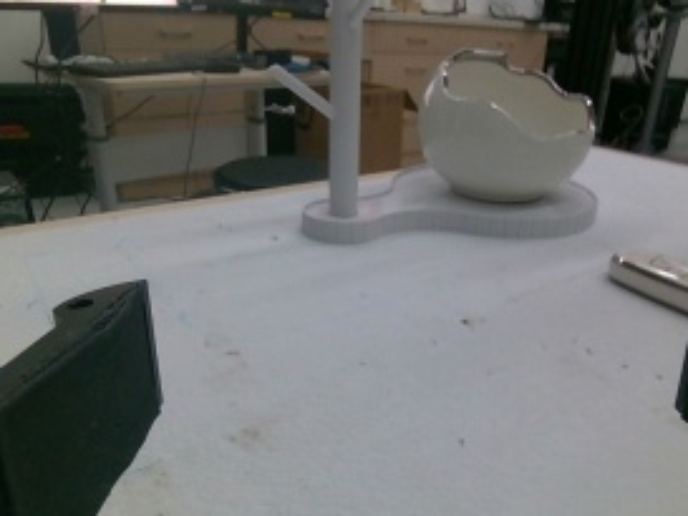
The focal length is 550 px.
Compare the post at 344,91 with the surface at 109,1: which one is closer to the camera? the post at 344,91
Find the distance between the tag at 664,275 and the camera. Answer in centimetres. 29.8 cm
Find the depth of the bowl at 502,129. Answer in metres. 0.377 m
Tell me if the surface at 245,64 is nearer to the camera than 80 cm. no
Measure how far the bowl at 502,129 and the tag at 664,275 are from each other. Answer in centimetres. 14.4 cm
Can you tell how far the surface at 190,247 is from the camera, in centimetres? 36.0 cm
